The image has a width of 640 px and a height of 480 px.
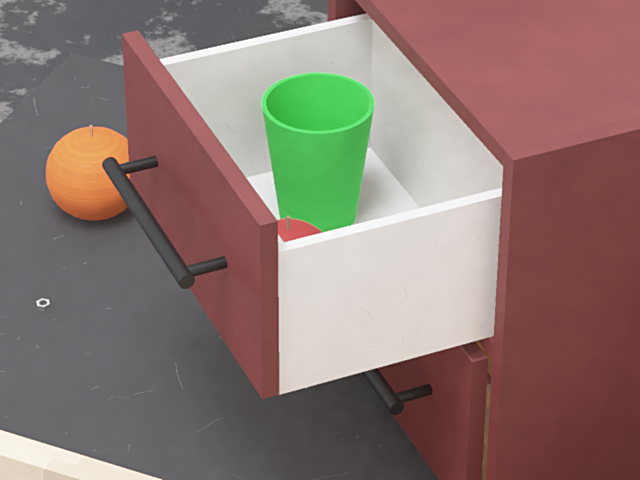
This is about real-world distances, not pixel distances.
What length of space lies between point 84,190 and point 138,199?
1.183 feet

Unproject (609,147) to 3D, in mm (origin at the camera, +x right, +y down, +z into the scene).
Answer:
(181, -58, 1529)

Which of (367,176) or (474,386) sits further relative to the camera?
(367,176)

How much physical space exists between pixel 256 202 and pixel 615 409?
1.074 ft

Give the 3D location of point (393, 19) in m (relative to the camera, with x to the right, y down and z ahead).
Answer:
(0.049, -0.148, 1.640)

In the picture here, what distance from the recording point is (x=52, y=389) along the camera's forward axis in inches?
71.78

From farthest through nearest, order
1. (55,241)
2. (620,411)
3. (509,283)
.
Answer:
(55,241) > (620,411) > (509,283)

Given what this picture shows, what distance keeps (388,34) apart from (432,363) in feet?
0.748

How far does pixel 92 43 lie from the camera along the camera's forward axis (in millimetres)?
3646

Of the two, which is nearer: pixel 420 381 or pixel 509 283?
pixel 509 283

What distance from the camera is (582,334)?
1611mm

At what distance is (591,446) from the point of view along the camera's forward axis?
167.5 cm

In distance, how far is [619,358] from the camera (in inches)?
64.50

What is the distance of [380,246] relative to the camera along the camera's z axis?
1.524m

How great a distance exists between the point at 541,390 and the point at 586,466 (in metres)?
0.090

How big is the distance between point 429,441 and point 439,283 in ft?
0.637

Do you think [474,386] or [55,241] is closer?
[474,386]

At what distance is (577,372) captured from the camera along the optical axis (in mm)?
1629

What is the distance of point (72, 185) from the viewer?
1.957 meters

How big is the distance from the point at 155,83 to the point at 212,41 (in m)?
2.055

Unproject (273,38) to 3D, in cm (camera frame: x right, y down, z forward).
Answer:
(-3.2, -14.0, 169.8)

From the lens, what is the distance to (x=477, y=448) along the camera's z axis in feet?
5.440

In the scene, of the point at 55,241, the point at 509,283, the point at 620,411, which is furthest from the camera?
the point at 55,241
